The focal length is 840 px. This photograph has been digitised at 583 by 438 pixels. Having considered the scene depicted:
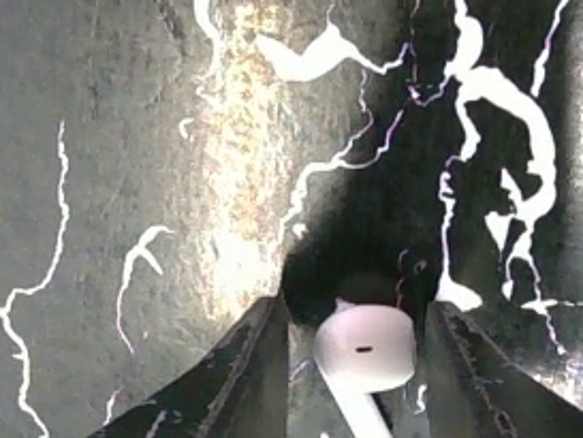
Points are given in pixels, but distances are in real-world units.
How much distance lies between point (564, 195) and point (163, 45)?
7.3cm

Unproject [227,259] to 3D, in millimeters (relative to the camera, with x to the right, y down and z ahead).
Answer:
(-11, 7, 155)

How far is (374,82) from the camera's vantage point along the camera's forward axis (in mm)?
140

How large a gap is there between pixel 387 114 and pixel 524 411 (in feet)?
0.209

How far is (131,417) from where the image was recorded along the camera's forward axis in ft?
0.313

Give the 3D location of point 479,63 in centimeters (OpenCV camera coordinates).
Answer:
(3.1, -2.6, 13.5)

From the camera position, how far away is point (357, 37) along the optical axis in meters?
0.138

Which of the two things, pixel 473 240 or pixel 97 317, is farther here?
pixel 97 317

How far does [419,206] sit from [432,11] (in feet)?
0.109

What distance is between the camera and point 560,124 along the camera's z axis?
13.5 cm

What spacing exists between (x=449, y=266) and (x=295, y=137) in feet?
0.116

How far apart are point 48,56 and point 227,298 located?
0.054m

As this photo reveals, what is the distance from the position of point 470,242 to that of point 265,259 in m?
0.037

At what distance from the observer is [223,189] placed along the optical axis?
15.1 cm

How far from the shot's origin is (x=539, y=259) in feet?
0.469

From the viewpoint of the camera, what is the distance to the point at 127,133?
152 mm

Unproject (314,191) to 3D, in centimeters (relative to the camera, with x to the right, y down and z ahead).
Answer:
(0.4, -0.5, 14.8)

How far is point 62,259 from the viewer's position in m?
0.163

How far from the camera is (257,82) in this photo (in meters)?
0.144
